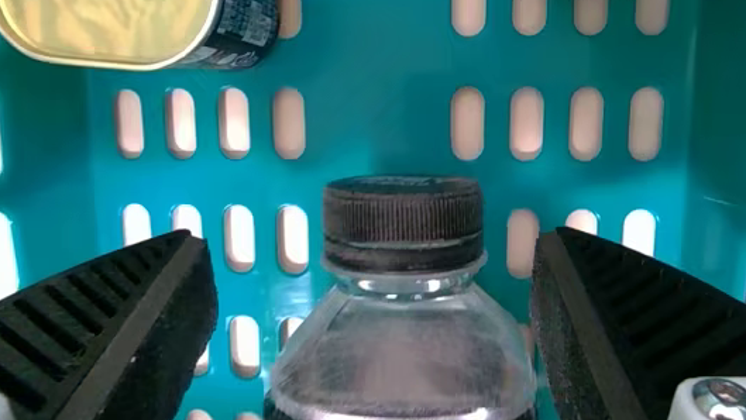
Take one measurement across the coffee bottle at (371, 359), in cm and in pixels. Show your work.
Real span ≈ 6.1 cm
Edges: (275, 359), (529, 359)
Apparent span = 529 − 275 = 254 px
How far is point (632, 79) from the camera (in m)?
0.165
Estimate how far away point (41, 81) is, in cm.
16.1
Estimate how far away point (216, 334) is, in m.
0.187
